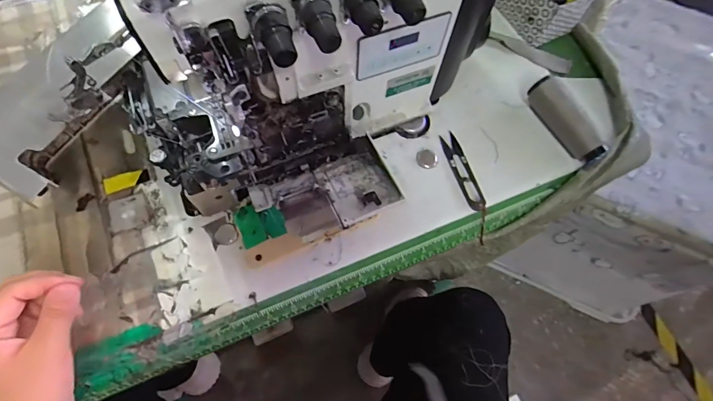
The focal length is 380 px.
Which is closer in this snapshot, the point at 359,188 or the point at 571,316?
the point at 359,188

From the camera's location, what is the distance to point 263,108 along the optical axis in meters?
0.360

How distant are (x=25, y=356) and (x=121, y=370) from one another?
0.097m

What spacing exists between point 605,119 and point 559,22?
138 mm

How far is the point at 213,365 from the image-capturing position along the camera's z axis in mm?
950

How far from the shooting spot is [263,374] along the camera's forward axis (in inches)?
41.93

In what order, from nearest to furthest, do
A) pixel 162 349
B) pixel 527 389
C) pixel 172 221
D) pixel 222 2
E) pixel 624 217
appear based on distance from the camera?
pixel 222 2
pixel 162 349
pixel 172 221
pixel 624 217
pixel 527 389

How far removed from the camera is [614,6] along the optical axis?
0.961 meters

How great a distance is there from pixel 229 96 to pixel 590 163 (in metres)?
0.408

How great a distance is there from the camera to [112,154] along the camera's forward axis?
43.4 centimetres

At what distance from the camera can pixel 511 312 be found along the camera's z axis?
4.034 feet

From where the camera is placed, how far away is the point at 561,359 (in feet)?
3.842

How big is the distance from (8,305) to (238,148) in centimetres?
20.3

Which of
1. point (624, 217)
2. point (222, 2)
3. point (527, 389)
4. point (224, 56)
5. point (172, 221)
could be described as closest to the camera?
point (222, 2)

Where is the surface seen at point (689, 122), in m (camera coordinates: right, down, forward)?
(0.742, -0.173, 0.849)

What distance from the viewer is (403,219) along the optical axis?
422 mm

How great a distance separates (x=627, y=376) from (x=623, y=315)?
183 mm

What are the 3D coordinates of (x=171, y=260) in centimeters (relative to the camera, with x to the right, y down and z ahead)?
(-19.0, 6.2, 39.2)

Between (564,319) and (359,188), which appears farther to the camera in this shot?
(564,319)

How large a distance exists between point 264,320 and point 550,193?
1.166 ft

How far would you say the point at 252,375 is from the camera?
1054 mm

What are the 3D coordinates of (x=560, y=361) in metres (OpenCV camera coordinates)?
(0.623, 0.494, 1.168)

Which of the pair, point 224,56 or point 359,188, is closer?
point 224,56
